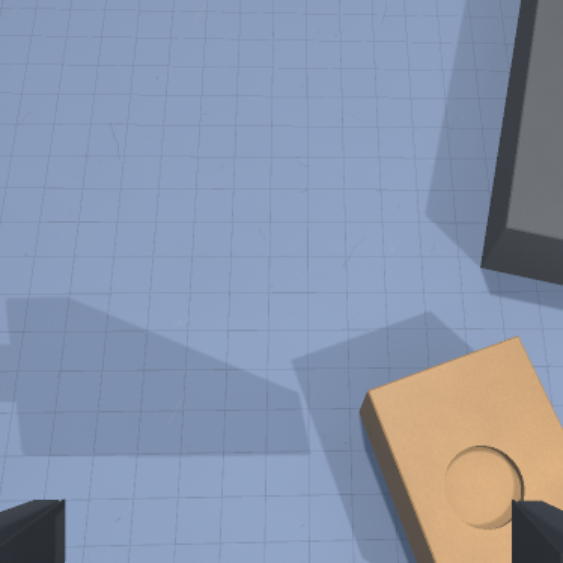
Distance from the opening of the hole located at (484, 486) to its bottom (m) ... 0.004 metres
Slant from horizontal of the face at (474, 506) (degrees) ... 0°
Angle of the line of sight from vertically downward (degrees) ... 21°
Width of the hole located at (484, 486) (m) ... 0.024 metres
